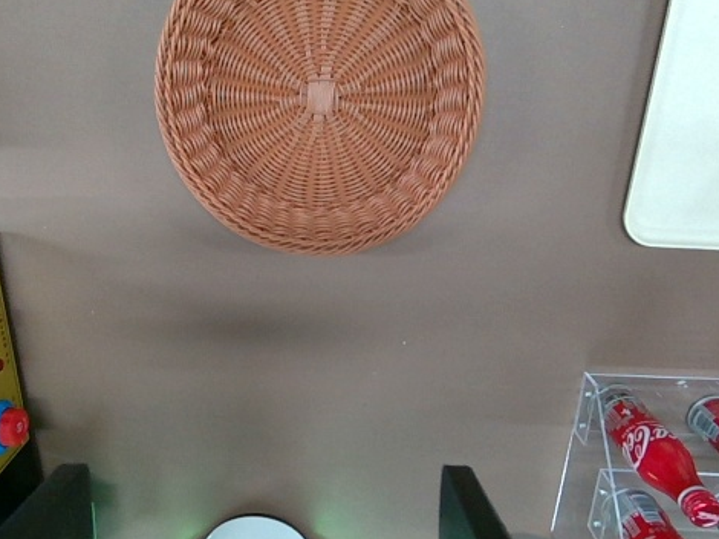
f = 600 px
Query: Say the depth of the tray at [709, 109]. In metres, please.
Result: 0.595 m
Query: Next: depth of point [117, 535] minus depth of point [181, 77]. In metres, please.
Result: 0.196 m
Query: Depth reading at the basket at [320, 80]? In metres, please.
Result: 0.565 m
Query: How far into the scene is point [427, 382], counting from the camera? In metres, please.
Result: 0.680 m
